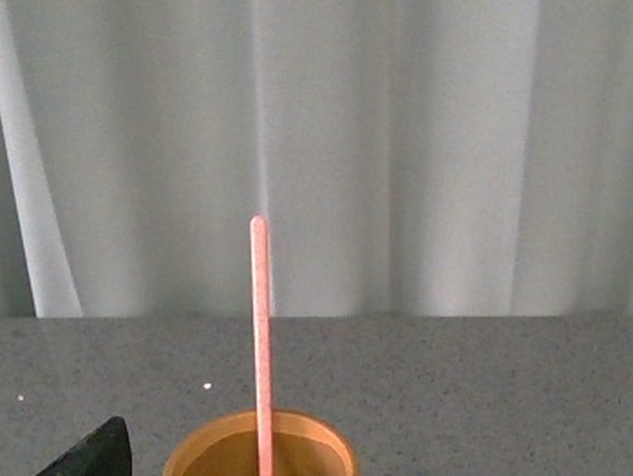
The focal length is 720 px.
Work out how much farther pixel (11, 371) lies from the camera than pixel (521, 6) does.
7.6 cm

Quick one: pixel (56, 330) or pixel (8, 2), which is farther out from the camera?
pixel (56, 330)

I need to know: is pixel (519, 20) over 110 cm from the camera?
no

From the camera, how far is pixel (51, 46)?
53.1 cm

